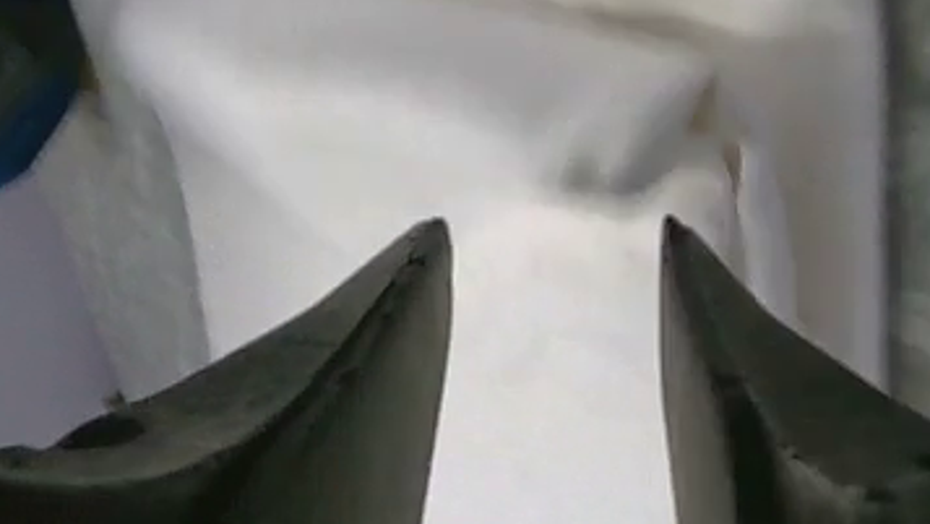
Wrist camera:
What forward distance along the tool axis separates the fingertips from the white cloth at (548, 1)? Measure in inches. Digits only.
2.2
